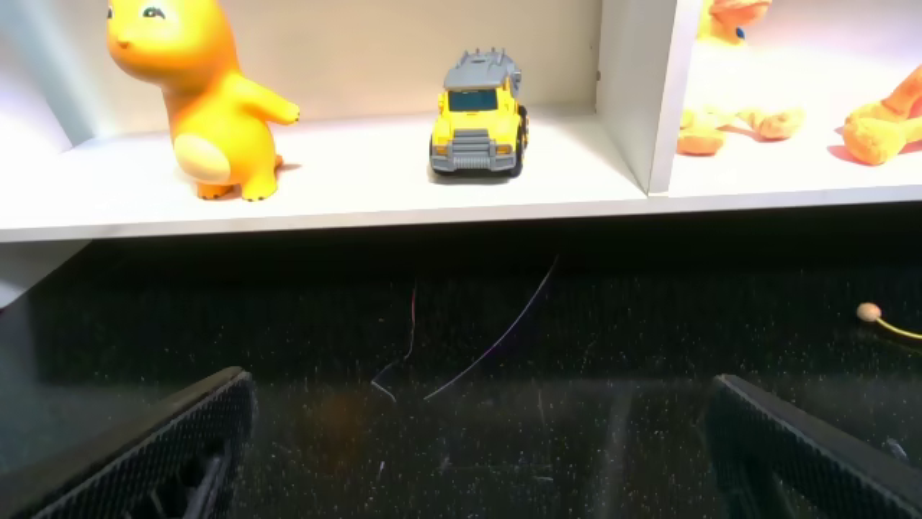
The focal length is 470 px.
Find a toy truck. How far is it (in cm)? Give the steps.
Pixel: (479, 143)
Edge pixels: (477, 172), (482, 52)
Apparent size = sqrt((482 - 477)**2 + (172 - 52)**2) = 120 px
Actual size ~ 8.0 cm
Depth = focal length * actual size / apparent size = 470 * 8.0 / 120 = 31.3 cm
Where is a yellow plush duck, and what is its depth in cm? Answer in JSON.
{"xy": [718, 105], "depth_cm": 33.8}
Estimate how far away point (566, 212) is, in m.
0.305
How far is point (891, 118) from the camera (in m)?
0.304
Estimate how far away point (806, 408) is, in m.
0.263
